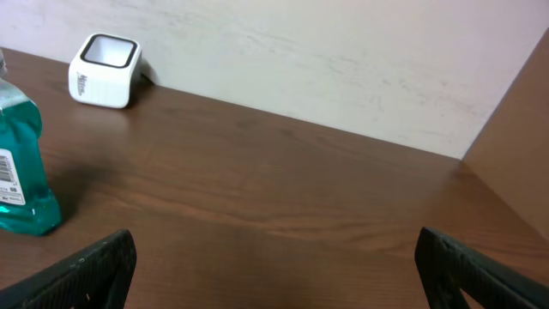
I need to move sideways to line up with the bottle @ column 29, row 206, and the move is twenty centimetres to the left.
The approach-axis offset between the TCP and the bottle @ column 29, row 206 is eleven centimetres.
